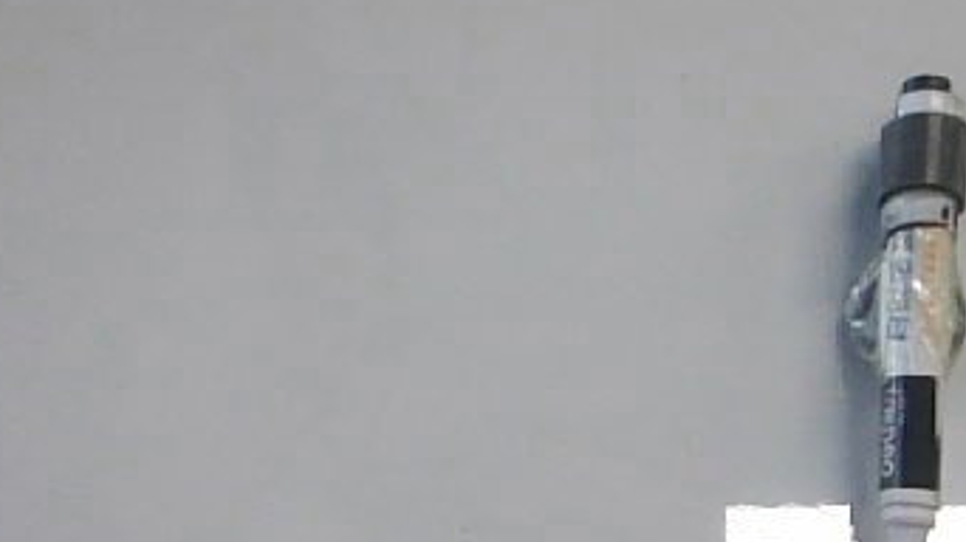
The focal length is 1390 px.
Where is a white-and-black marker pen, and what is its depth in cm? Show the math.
Pixel: (905, 311)
Endpoints: (858, 345), (957, 348)
Size in pixels = sqrt((957 - 858)^2 + (348 - 345)^2) = 99 px
Real size ≈ 2.5 cm
Distance from the camera = focal length * real size / size in pixels = 1390 * 2.5 / 99 = 35.1 cm
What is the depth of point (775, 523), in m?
0.365
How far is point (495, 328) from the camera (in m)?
0.378
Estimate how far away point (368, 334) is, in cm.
37.9
